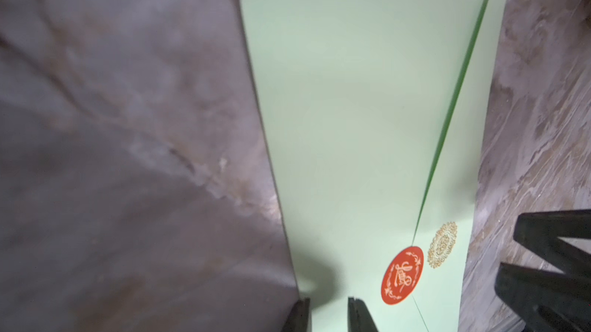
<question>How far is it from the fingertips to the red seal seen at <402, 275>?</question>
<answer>About 4.6 cm</answer>
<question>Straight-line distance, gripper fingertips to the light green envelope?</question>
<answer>About 8.4 cm</answer>
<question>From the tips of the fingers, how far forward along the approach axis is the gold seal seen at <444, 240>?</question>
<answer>About 4.4 cm</answer>
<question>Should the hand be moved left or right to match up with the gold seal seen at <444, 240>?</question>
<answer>Right</answer>
